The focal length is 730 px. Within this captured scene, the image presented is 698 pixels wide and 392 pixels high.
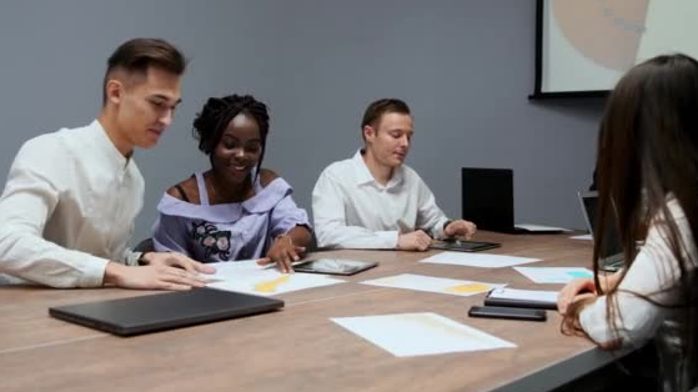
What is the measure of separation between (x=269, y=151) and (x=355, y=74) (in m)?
0.65

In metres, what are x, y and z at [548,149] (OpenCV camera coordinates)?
(1.01, -0.24, 3.68)

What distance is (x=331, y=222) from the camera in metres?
2.77

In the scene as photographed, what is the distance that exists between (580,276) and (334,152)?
7.74 feet

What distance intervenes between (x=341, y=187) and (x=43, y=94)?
4.35 feet

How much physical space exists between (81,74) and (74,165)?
4.78 feet

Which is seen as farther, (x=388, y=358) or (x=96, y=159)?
(x=96, y=159)

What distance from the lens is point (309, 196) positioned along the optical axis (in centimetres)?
410

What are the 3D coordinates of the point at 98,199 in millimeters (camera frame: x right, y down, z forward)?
(-656, 8, 1916)

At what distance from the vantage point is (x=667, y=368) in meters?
1.23

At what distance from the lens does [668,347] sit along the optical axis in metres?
1.21

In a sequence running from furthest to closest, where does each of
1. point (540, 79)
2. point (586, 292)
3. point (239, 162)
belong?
1. point (540, 79)
2. point (239, 162)
3. point (586, 292)

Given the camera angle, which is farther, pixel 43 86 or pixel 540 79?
pixel 540 79

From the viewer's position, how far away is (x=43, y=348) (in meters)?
1.16

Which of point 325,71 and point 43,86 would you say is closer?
point 43,86

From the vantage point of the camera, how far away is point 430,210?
3135 millimetres

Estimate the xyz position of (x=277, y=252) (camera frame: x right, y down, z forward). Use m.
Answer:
(-0.20, 0.16, 2.07)

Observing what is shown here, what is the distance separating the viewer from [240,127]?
2460mm

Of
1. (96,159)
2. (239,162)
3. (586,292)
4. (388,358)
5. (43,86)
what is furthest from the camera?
(43,86)

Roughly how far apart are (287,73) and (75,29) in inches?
48.0

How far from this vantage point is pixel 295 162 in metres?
4.09

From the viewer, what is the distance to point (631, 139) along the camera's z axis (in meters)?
1.19

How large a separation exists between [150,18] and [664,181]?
277cm
